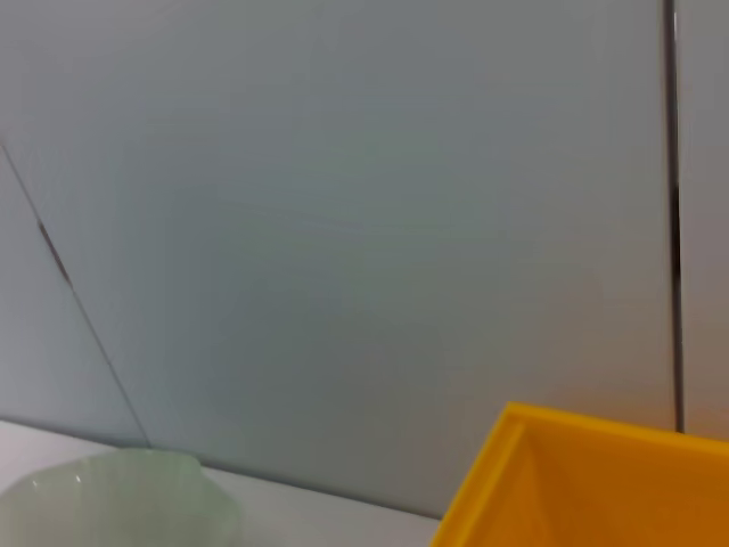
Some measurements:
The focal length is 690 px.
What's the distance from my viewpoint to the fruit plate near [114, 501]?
approximately 46.6 cm
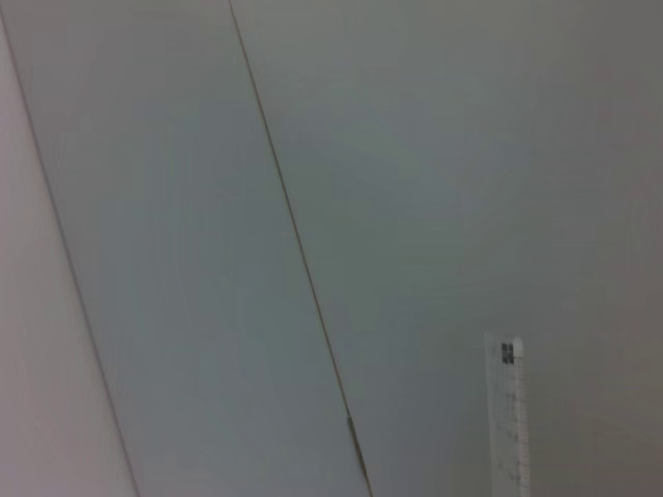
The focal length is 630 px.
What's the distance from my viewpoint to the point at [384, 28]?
approximately 40.4 cm
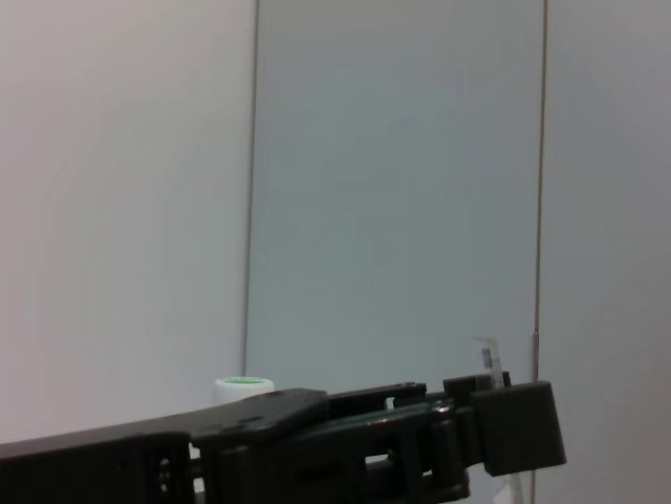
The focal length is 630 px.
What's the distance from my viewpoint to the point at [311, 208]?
approximately 71.0 cm
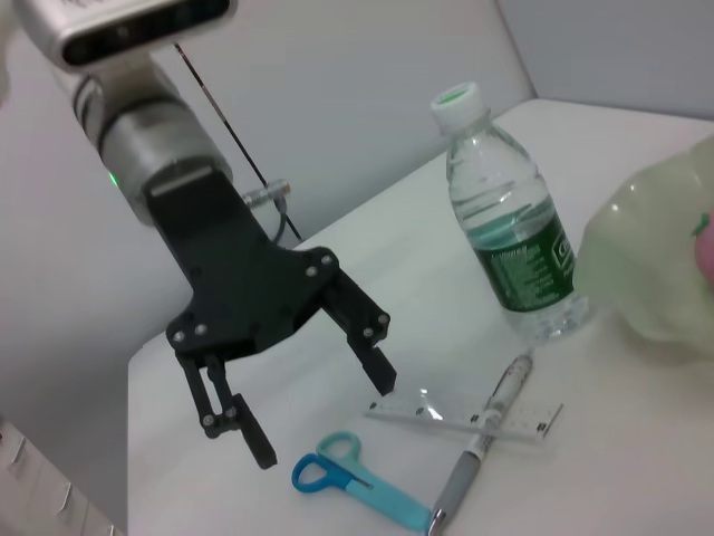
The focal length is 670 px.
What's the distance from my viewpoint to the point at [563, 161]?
approximately 67.8 cm
